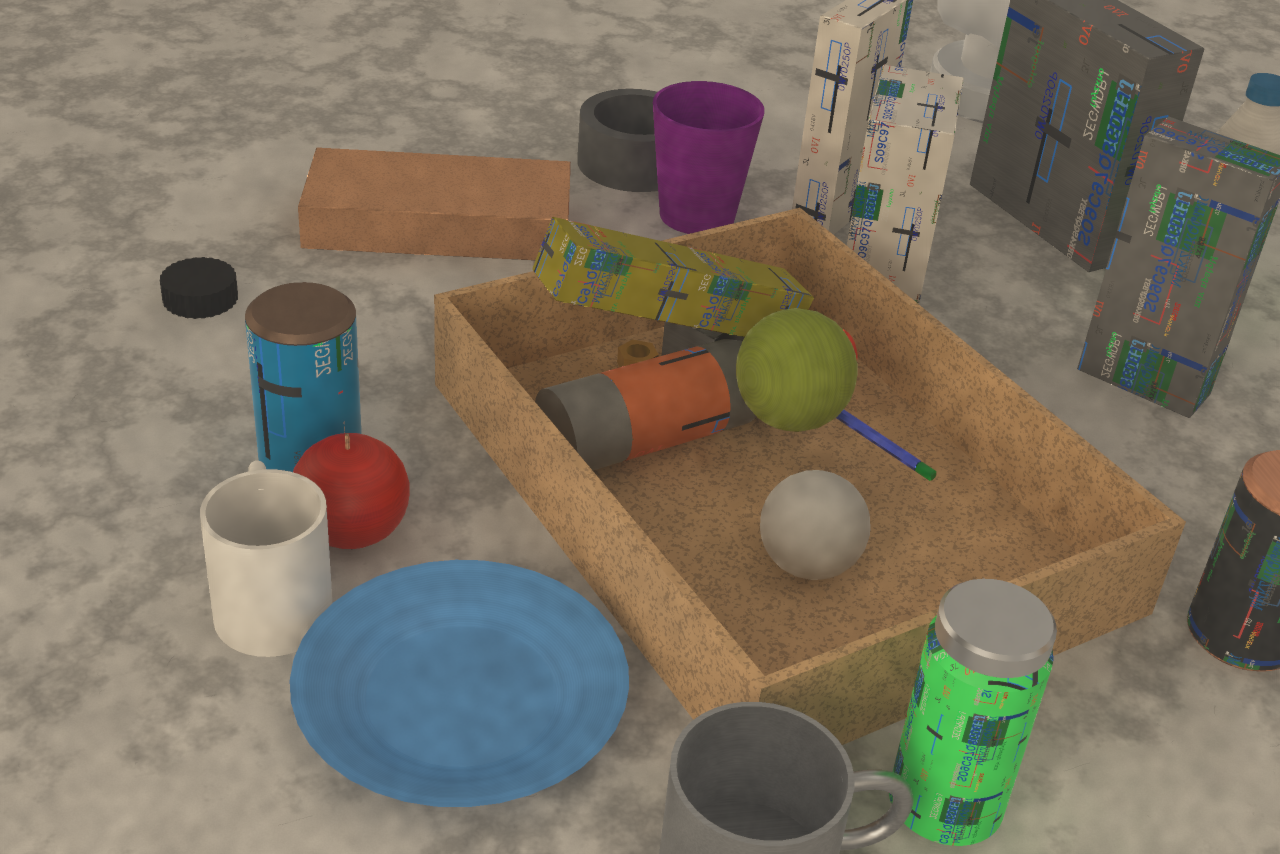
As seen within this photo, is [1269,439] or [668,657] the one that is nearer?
[668,657]

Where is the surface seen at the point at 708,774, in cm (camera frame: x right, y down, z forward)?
(3.5, 17.8, 81.3)

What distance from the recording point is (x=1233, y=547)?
0.909 meters

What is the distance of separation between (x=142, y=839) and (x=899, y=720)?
1.340 ft

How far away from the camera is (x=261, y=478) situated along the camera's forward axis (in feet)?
2.957

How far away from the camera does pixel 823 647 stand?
93.0cm

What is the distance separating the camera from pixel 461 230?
48.68 inches

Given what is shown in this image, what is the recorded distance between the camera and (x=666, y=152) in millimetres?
1265

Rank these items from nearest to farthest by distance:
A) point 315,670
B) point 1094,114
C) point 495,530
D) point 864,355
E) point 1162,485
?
point 315,670 < point 495,530 < point 1162,485 < point 864,355 < point 1094,114

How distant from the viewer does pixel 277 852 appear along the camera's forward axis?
79.3 cm

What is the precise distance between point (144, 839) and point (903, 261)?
2.246ft

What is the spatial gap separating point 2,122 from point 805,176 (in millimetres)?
693

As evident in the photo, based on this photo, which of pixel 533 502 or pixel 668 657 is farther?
pixel 533 502

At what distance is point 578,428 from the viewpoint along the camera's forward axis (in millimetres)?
1000

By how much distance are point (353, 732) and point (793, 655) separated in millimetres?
256

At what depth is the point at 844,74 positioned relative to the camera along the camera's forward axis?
122.6 cm

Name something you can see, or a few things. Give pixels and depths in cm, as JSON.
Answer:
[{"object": "box", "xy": [845, 102], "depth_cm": 123.7}]

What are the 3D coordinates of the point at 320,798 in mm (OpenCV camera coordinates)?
(-165, 192, 821)
